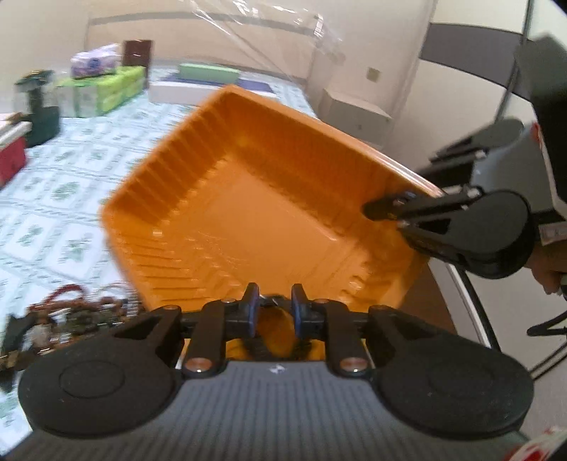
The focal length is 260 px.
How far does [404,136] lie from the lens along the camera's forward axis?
1555 mm

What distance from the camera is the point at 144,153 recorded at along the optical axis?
1.367ft

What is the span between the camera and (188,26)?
3.983 feet

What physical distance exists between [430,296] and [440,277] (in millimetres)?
116

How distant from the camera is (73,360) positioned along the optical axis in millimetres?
49

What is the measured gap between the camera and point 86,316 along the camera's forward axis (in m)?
0.174

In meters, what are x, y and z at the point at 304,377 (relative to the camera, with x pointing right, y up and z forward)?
(0.007, -0.037, 0.057)

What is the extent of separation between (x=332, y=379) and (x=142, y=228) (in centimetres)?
27.4

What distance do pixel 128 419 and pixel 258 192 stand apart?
257 millimetres

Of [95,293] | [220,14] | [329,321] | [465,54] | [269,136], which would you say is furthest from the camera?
[220,14]

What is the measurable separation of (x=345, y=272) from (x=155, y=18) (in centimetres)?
182.8

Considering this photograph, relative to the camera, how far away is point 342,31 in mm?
1312

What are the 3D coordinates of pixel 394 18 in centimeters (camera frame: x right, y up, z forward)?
(77.4, 137.0, 121.9)

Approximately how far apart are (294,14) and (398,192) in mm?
1618

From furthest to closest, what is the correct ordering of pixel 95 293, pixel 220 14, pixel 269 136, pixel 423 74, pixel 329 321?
pixel 423 74
pixel 220 14
pixel 269 136
pixel 95 293
pixel 329 321

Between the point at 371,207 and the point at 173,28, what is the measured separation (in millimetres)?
1724

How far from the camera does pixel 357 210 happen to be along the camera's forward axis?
9.39 inches

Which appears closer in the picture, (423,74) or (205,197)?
(205,197)

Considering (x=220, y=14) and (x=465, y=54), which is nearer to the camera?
(x=465, y=54)

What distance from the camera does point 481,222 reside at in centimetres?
10.1

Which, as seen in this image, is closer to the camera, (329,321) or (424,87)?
(329,321)

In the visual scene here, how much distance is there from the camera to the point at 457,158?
0.152 metres

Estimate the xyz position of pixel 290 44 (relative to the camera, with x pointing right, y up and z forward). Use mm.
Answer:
(81, 1094, 1329)
